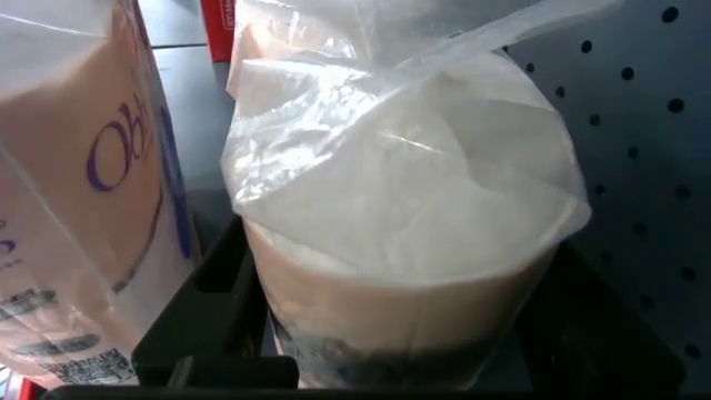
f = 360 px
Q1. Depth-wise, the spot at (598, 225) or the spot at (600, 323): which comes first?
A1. the spot at (600, 323)

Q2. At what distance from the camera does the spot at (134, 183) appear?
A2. about 0.128 m

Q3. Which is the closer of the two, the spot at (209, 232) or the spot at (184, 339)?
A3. the spot at (184, 339)

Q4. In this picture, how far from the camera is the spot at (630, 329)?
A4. about 0.072 m

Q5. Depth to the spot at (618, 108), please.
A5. about 0.180 m

